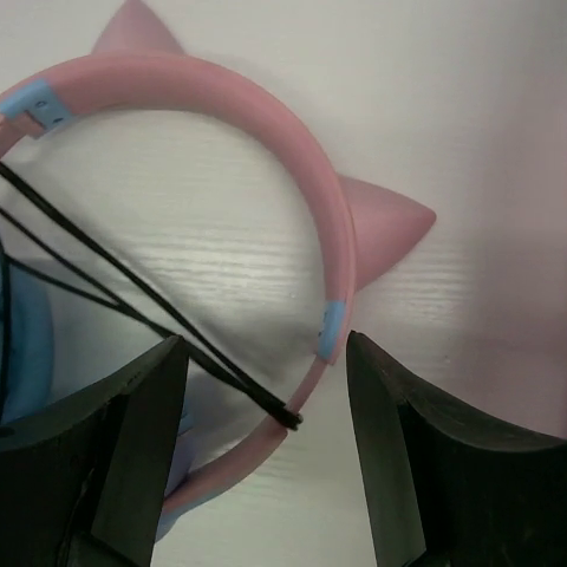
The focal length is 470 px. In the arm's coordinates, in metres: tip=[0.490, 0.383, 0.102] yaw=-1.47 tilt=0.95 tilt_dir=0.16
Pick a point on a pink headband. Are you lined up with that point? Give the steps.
Pink headband: at (199, 89)
Where the gripper would land, going straight down: (284, 339)
Offset right in the picture ~ -0.030 m
Offset up in the picture ~ 0.105 m
Picture right, in the arm's axes = (cos(yaw), sin(yaw)) = (cos(-1.47), sin(-1.47)) = (0.101, -0.995)
Picture up, in the arm's axes = (-sin(yaw), cos(yaw)) = (0.995, 0.101)
Move = offset right * picture right + offset up * picture up = -0.030 * (0.101, -0.995) + 0.105 * (0.995, 0.101) = (0.101, 0.040) m
Target = tip + move = (0.490, 0.383) + (0.101, 0.040) = (0.591, 0.423) m
Distance to move = sqrt(0.101**2 + 0.040**2) = 0.109 m
Lined up (within 0.02 m)? 0.109 >= 0.02, so no
